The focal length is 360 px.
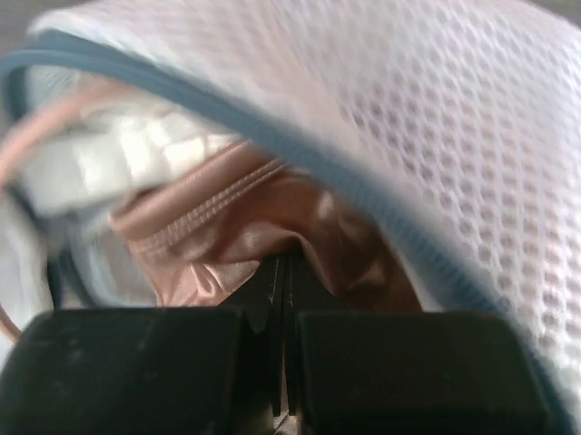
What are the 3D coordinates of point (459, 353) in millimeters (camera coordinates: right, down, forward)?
(16, 13, 33)

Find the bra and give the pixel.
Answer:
(246, 226)

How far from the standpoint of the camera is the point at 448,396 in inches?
1.19

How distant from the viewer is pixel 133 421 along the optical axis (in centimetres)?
2.9

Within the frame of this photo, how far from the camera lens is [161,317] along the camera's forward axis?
35 millimetres

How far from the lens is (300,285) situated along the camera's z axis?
102 millimetres

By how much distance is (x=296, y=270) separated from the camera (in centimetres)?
11.2

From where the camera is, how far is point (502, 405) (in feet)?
0.098

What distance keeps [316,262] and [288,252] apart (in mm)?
10

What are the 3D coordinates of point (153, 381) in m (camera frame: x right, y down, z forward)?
(-0.012, 0.015, 0.031)

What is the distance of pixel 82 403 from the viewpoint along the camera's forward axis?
0.030 meters

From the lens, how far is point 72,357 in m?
0.032
